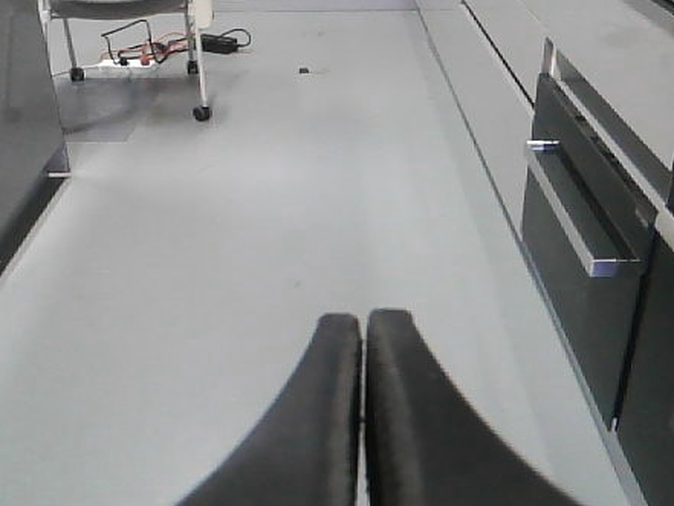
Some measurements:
Work out how far the spot at (601,257) is from the camera's viewpoint.
[A] 25cm
[B] 52cm
[C] 12cm
[D] 108cm
D
Guess how far the spot at (138,86) is from the lens.
[A] 285cm
[B] 172cm
A
How far back from the lens is the spot at (162,152)?
[A] 236cm
[B] 109cm
A
Looking at this photo, what's the depth of the spot at (162,69)?
[A] 74cm
[B] 303cm
[C] 149cm
[D] 36cm
B
